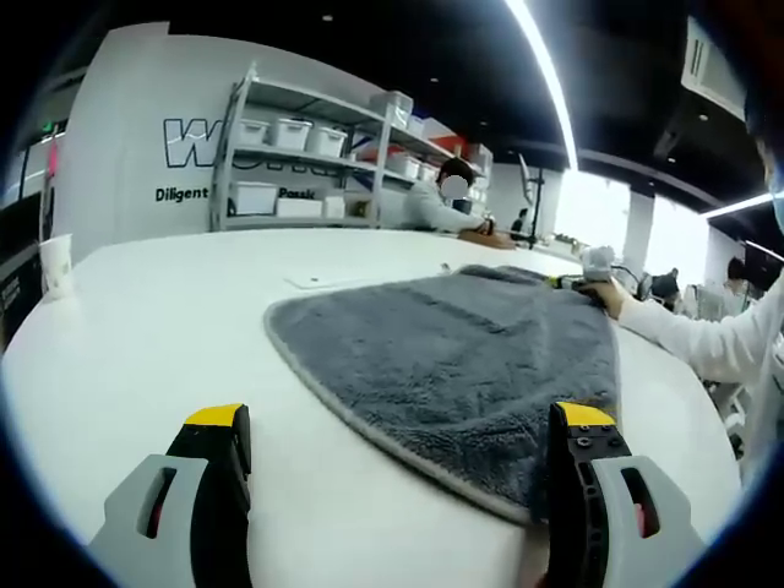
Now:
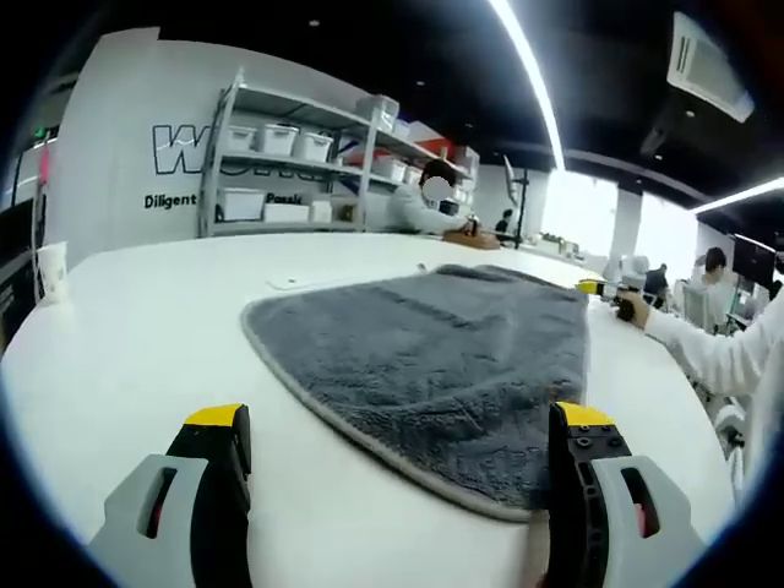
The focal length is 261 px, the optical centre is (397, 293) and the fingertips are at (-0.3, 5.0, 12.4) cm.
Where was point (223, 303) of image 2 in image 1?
[242, 302]
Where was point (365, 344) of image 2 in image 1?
[403, 352]
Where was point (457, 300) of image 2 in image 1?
[486, 303]
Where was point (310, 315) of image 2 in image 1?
[339, 317]
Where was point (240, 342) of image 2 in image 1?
[264, 347]
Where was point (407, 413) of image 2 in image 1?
[468, 434]
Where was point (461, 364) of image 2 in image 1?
[506, 374]
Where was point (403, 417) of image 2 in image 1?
[465, 438]
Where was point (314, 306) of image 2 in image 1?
[340, 307]
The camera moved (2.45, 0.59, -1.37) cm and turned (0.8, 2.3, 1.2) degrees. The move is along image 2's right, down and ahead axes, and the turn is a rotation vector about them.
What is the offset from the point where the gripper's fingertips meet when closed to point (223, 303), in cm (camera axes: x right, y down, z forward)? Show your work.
In image 1: (242, 302)
Lens distortion: too large to triangulate
Estimated depth ~ 25.6 cm
Right of the camera ~ -20.4 cm
Down from the camera ~ 1.1 cm
From the fingertips = (right, down, depth) - fingertips = (-20.4, 1.1, 25.6) - (-0.3, 5.0, 12.4) = (-20.1, -3.9, 13.2) cm
Between the fingers? no
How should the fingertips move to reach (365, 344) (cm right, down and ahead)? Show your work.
In image 1: (403, 352)
Lens distortion: small
Corrected for the turn = (403, 352) rotated by (-0.8, -2.3, -1.2) degrees = (394, 356)
Shift in x = 394 - 365 = 29 px
Pixels from centre = 394 - 397 = -3 px
Depth = (focal length * move right - pixels from centre * move ahead) / shift = (261 * 2.45 - (-3) * (-1.37)) / 29 = (639.45 - 4.11) / 29 = 635.34 / 29 = 21.9 cm
Right of the camera = (x - centre x) * depth / focal length = (365 - 397) * 21.9 / 261 = -2.7 cm
Down from the camera = (y - centre y) * depth / focal length = (344 - 293) * 21.9 / 261 = 4.3 cm
From the fingertips = (right, down, depth) - fingertips = (-2.7, 4.3, 21.9) - (-0.3, 5.0, 12.4) = (-2.4, -0.7, 9.5) cm
Between the fingers? no
